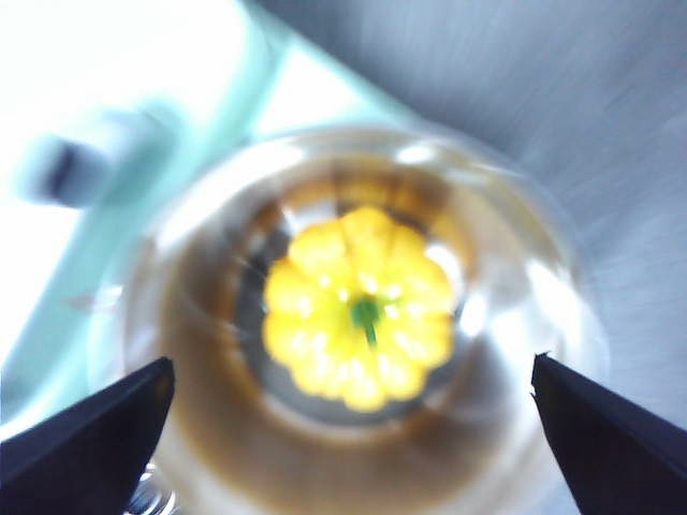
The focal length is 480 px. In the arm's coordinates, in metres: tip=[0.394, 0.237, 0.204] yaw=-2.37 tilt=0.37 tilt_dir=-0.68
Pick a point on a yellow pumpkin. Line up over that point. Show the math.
Yellow pumpkin: at (361, 311)
Where the gripper would land: (361, 330)
Gap right in the picture: about 0.001 m
Gap up in the picture: about 0.008 m
Picture right, in the arm's axes = (cos(yaw), sin(yaw)) = (cos(-2.37), sin(-2.37)) = (-0.717, -0.697)
Picture up, in the arm's axes = (-sin(yaw), cos(yaw)) = (0.697, -0.717)
Move = gap right * picture right + gap up * picture up = 0.001 * (-0.717, -0.697) + 0.008 * (0.697, -0.717) = (0.005, -0.006) m
Goal = tip + move = (0.394, 0.237) + (0.005, -0.006) = (0.399, 0.231) m
Distance to move = sqrt(0.005^2 + (-0.006)^2) = 0.008 m
Lined up before the move (within 0.02 m)? 0.008 < 0.02, so yes
